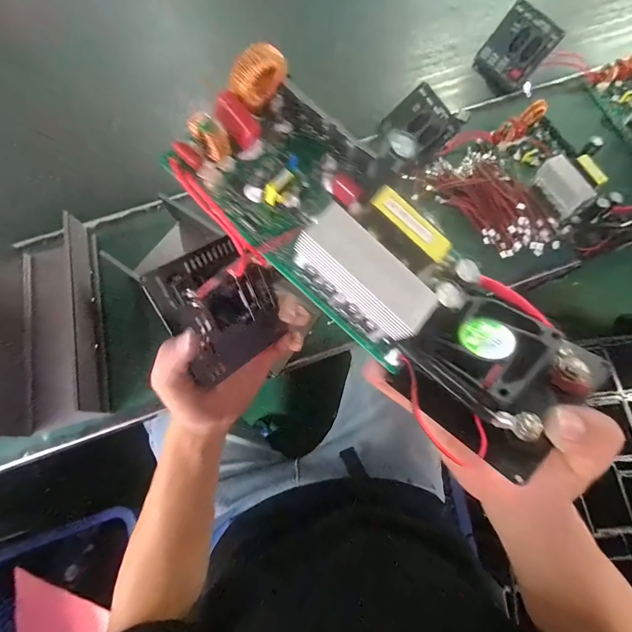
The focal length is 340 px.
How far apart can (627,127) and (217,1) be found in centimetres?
118.3

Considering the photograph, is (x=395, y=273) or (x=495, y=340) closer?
(x=395, y=273)

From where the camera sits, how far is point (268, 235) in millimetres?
204

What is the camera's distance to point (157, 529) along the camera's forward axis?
30.1cm

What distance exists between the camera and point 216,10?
109.2cm

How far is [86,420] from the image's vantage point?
1.290 feet

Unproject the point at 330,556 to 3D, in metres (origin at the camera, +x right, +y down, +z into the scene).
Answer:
(0.019, 0.315, 0.451)

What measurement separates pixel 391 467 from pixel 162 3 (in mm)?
1365

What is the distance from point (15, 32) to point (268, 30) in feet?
2.366

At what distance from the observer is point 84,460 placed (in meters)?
0.946

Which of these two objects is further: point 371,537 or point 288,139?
point 371,537

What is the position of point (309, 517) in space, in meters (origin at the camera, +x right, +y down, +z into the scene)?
(-0.009, 0.278, 0.474)

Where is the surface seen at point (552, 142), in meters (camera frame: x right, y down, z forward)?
(0.340, -0.249, 0.495)

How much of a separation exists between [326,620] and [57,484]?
0.865 metres

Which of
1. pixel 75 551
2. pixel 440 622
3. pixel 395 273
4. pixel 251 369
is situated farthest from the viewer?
pixel 75 551

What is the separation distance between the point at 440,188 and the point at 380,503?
1.459 ft

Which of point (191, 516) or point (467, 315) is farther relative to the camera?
point (191, 516)

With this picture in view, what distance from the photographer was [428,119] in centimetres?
47.2

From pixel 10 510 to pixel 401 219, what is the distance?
1.167 metres

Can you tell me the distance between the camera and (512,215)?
447 mm

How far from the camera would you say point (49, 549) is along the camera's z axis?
2.374ft

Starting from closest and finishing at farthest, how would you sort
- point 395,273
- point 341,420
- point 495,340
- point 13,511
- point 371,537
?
point 395,273 → point 495,340 → point 371,537 → point 341,420 → point 13,511

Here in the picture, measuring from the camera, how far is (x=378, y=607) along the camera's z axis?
0.412 meters
